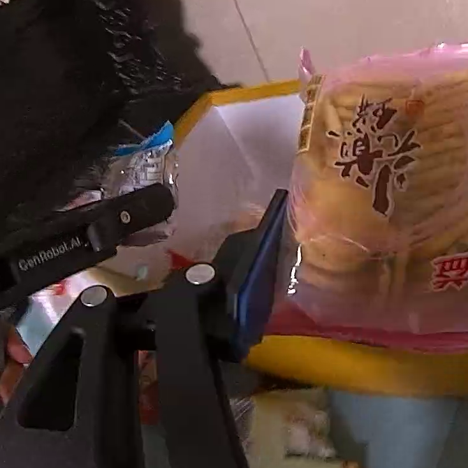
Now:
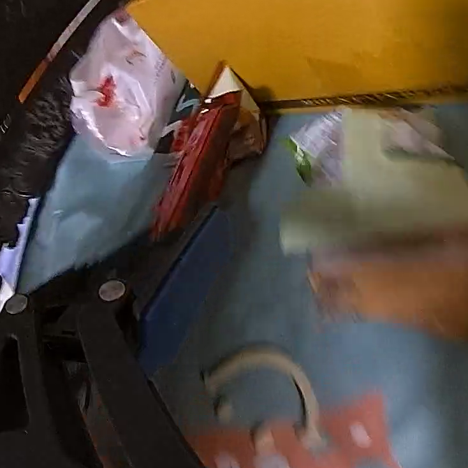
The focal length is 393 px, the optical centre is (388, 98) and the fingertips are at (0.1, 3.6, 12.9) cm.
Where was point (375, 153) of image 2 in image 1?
[277, 454]
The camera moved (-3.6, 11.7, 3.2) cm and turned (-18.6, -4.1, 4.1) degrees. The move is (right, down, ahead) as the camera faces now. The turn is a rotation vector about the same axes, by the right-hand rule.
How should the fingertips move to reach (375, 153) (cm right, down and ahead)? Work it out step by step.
Match in image 1: (277, 454)
Lens distortion: too large to triangulate
Estimated depth ≈ 15.2 cm
Right of the camera = (x - centre x) · depth / focal length = (375 - 388) · 15.2 / 393 = -0.5 cm
Down from the camera = (y - centre y) · depth / focal length = (153 - 98) · 15.2 / 393 = 2.1 cm
From the fingertips = (right, down, depth) - fingertips = (-0.5, 2.1, 15.2) - (0.1, 3.6, 12.9) = (-0.6, -1.5, 2.3) cm
Between the fingers? no
